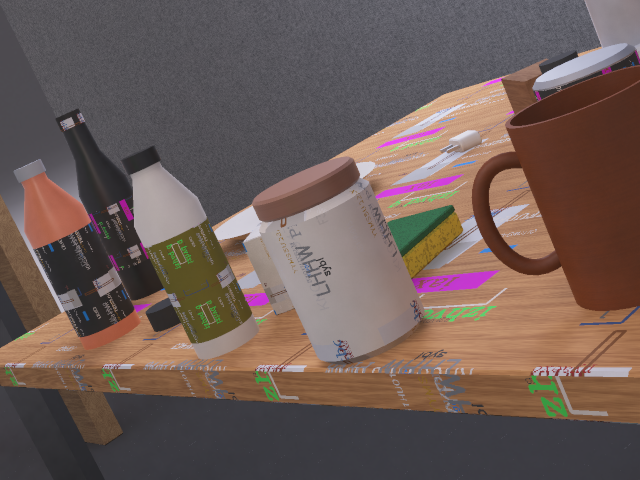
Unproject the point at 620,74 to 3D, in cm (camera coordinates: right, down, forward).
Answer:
(17.5, -9.6, 59.1)

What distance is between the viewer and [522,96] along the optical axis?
1129 mm

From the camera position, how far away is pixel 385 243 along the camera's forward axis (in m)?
0.657

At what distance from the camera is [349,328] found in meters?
0.650

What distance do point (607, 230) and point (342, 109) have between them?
3.680m

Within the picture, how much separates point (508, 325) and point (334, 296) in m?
0.111

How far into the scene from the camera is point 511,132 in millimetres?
566

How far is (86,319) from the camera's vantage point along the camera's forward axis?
1.039m

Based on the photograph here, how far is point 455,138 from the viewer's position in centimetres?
121.1

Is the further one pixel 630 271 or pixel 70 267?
pixel 70 267

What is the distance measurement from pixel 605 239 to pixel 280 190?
0.214 m

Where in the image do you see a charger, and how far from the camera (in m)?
(463, 142), 1.194 m

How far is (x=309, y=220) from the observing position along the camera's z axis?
2.081ft

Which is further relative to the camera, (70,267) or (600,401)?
(70,267)

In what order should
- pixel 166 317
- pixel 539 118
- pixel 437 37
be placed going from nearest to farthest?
pixel 539 118
pixel 166 317
pixel 437 37

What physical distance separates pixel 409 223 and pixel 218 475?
5.992ft

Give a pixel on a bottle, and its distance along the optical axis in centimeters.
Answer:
(188, 258), 80.2 centimeters

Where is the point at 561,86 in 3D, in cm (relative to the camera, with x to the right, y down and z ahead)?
(16.2, -10.3, 68.1)

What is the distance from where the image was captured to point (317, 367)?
68.8 cm
